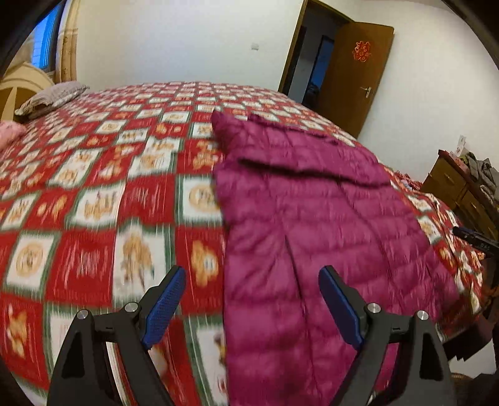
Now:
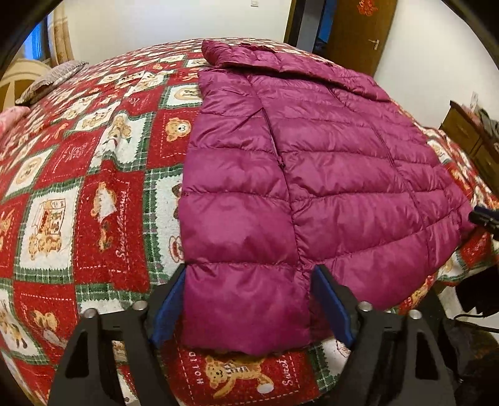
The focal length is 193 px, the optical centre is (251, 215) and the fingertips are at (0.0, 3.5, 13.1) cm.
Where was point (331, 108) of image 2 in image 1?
[342, 222]
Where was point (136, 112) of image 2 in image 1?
[149, 220]
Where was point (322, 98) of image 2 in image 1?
[334, 207]
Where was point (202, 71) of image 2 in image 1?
[215, 160]
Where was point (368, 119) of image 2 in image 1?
[372, 224]
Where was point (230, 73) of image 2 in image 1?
[248, 174]
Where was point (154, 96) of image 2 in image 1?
[167, 196]
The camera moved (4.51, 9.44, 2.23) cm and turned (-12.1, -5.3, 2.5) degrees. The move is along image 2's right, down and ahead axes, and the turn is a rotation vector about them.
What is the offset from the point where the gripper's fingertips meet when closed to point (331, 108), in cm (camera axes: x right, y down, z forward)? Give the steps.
Same point in image 1: (342, 222)
Lens distortion: too large to triangulate
Estimated depth: about 20.6 cm
Right of the camera: about 10.4 cm
Down from the camera: about -13.8 cm
From the fingertips = (right, down, depth) - fingertips = (10.4, -13.8, 20.6) - (0.0, 3.5, 13.1) = (10.4, -17.3, 7.5) cm
Between the fingers? no
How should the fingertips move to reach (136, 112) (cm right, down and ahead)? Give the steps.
Same point in image 1: (149, 220)
Lens distortion: too large to triangulate
Estimated depth: about 18.0 cm
Right of the camera: about -14.2 cm
Down from the camera: about -12.7 cm
From the fingertips = (right, down, depth) - fingertips = (-14.2, -12.7, 18.0) - (0.0, 3.5, 13.1) = (-14.2, -16.2, 4.9) cm
Between the fingers? no
